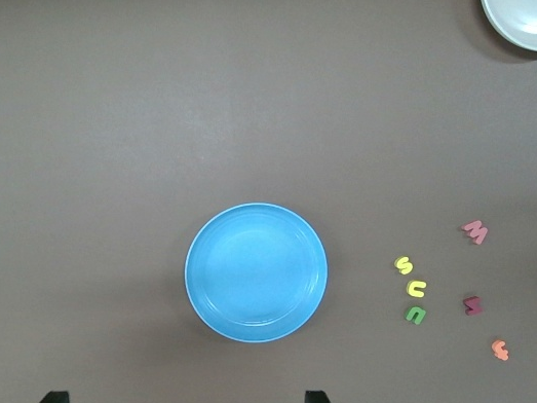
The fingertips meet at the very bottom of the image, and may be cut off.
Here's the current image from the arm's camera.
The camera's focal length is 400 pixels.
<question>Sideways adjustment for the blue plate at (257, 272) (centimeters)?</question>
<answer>7.1 centimeters right.</answer>
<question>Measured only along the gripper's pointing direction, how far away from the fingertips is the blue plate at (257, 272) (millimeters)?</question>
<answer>405 millimeters.</answer>
